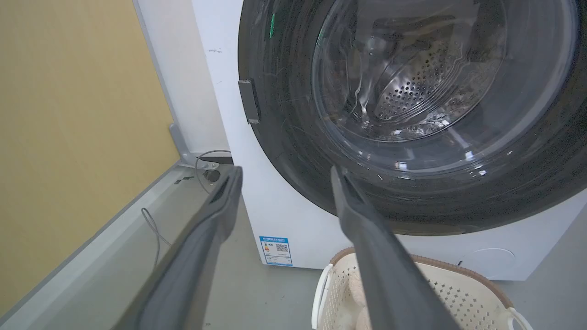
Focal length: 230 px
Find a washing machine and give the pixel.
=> (275, 201)
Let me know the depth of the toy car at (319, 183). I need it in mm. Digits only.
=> Not in the image
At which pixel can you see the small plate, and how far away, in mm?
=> Can't see any small plate
